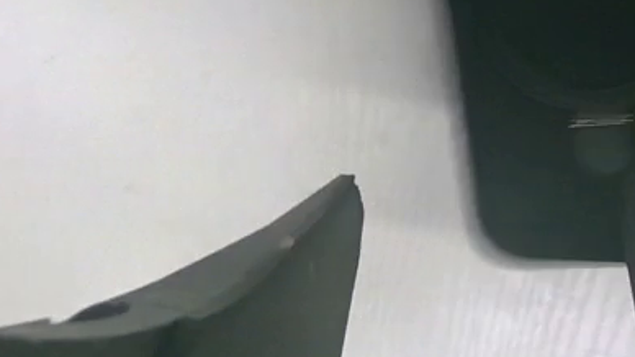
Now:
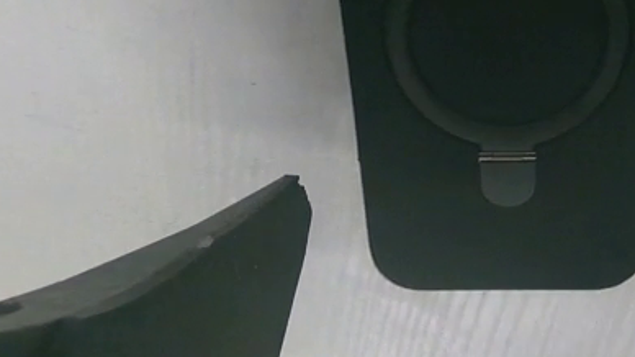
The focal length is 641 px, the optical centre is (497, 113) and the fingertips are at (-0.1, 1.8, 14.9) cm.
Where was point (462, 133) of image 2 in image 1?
[555, 100]
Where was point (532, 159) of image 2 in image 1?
[628, 122]
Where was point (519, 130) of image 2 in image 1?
[612, 92]
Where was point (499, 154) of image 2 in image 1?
[593, 119]
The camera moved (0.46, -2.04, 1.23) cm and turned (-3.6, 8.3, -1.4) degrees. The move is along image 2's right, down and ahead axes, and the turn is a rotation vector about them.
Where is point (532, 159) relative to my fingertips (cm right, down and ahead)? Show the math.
Match in image 1: (628, 122)
Lens distortion: small
Corrected for the turn = (628, 122) rotated by (3.6, -8.3, 1.4) degrees = (534, 84)
Parallax in y = 84 - 159 = -75 px
Pixels from centre = 84 - 113 = -29 px
Depth = (focal length · move down - pixels from centre · move ahead) / parallax = (641 · (-2.04) - (-29) · 1.23) / (-75) = (-1307.64 - (-35.67)) / (-75) = -1271.97 / (-75) = 17.0 cm
Right of the camera = (x - centre x) · depth / focal length = (532 - 497) · 17.0 / 641 = 0.9 cm
Down from the camera = (y - centre y) · depth / focal length = (159 - 113) · 17.0 / 641 = 1.2 cm
From the fingertips = (right, down, depth) - fingertips = (0.9, 1.2, 17.0) - (-0.1, 1.8, 14.9) = (1.0, -0.6, 2.1) cm
Is that point where the fingertips would close? no
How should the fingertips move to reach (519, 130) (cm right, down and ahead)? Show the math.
Match in image 1: (612, 92)
Lens distortion: small
Corrected for the turn = (612, 92) rotated by (3.6, -8.3, 1.4) degrees = (519, 54)
Parallax in y = 54 - 130 = -76 px
Pixels from centre = 54 - 113 = -59 px
Depth = (focal length · move down - pixels from centre · move ahead) / parallax = (641 · (-2.04) - (-59) · 1.23) / (-76) = (-1307.64 - (-72.57)) / (-76) = -1235.07 / (-76) = 16.3 cm
Right of the camera = (x - centre x) · depth / focal length = (519 - 497) · 16.3 / 641 = 0.6 cm
Down from the camera = (y - centre y) · depth / focal length = (130 - 113) · 16.3 / 641 = 0.4 cm
From the fingertips = (right, down, depth) - fingertips = (0.6, 0.4, 16.3) - (-0.1, 1.8, 14.9) = (0.7, -1.4, 1.4) cm
Is that point where the fingertips would close? no
